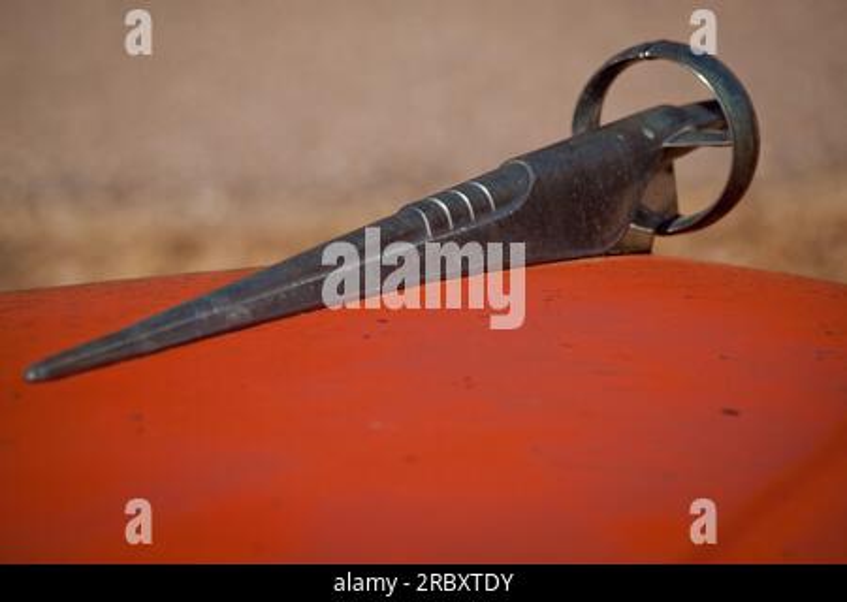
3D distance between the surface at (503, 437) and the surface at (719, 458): 7.1 cm
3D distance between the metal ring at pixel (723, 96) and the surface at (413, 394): 23.6 cm
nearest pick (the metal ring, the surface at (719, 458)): the surface at (719, 458)
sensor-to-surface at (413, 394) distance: 47.0 cm
